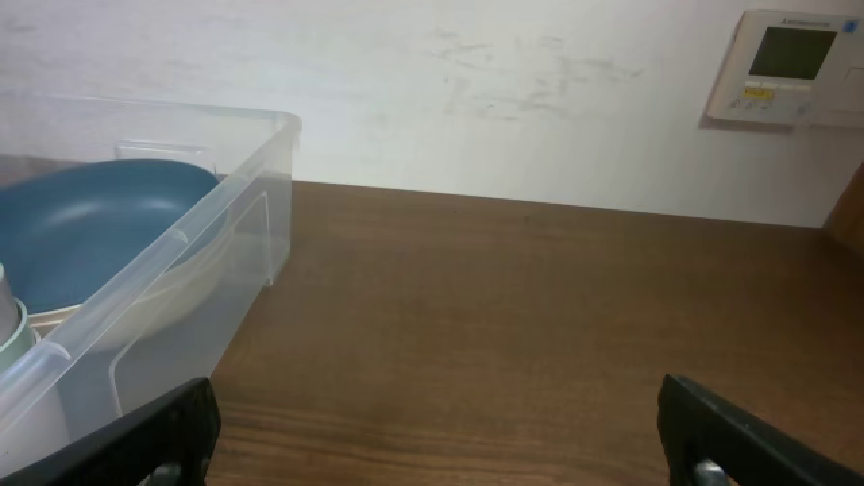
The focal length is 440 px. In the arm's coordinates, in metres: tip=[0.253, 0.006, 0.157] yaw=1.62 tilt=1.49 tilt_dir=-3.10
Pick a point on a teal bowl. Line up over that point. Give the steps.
Teal bowl: pixel (81, 215)
Going straight down, the gripper lands: below the picture
Gap right in the picture ≈ -0.310 m
Gap up in the picture ≈ 0.288 m
Picture right, in the arm's axes = (cos(yaw), sin(yaw)) = (cos(1.62), sin(1.62)) = (-0.049, 0.999)
Picture up, in the arm's axes = (-sin(yaw), cos(yaw)) = (-0.999, -0.049)
Move = gap right * picture right + gap up * picture up = -0.310 * (-0.049, 0.999) + 0.288 * (-0.999, -0.049) = (-0.273, -0.324) m
New position = tip + move = (0.253, 0.006) + (-0.273, -0.324) = (-0.020, -0.318) m
Distance to move = sqrt((-0.273)^2 + (-0.324)^2) = 0.424 m
Lined up before moving (within 0.02 m)? 0.424 >= 0.02, so no
